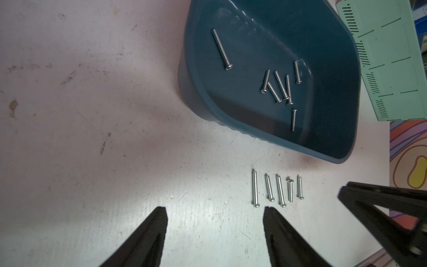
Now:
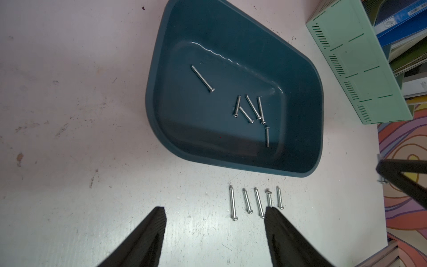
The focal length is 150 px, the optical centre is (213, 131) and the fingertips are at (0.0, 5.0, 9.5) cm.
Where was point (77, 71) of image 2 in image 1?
[89, 7]
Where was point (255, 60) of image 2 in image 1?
[289, 30]
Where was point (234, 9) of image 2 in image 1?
out of view
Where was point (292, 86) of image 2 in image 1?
[322, 66]
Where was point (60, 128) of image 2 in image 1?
[66, 76]
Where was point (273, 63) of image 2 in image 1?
[309, 36]
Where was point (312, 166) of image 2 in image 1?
[346, 153]
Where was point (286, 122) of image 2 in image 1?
[312, 107]
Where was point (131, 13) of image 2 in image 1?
out of view
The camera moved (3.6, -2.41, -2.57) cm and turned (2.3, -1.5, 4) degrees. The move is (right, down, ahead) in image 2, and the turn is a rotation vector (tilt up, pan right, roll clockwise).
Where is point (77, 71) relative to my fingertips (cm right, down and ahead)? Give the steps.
Match in image 1: (89, 7)
Lens distortion: small
Without the rotation = (89, 7) rotated by (-2.3, 1.5, -4) degrees = (91, 27)
Parallax in y = 27 - 71 = -44 px
Pixels from centre = 27 - 131 = -104 px
Depth = (focal length * move down - pixels from centre * move ahead) / parallax = (150 * (-2.41) - (-104) * (-2.57)) / (-44) = (-361.5 - 267.28) / (-44) = -628.78 / (-44) = 14.3 cm
Right of the camera ≈ -13.1 cm
Down from the camera ≈ -5.4 cm
Offset = (right, down, depth) - fingertips = (-13.1, -5.4, 14.3) - (0.0, 5.0, 9.5) = (-13.1, -10.4, 4.8) cm
Between the fingers? no
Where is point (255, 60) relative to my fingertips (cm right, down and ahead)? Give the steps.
Match in image 1: (289, 30)
Lens distortion: small
Without the rotation = (289, 30) rotated by (-2.3, 1.5, -4) degrees = (285, 32)
Parallax in x = 285 - 255 = 30 px
Pixels from centre = 285 - 213 = 72 px
Depth = (focal length * move right - pixels from centre * move ahead) / parallax = (150 * 3.6 - 72 * (-2.57)) / 30 = (540 - (-185.04)) / 30 = 725.04 / 30 = 24.2 cm
Right of the camera ≈ 6.8 cm
Down from the camera ≈ -10.8 cm
Offset = (right, down, depth) - fingertips = (6.8, -10.8, 24.2) - (0.0, 5.0, 9.5) = (6.8, -15.8, 14.7) cm
Between the fingers? no
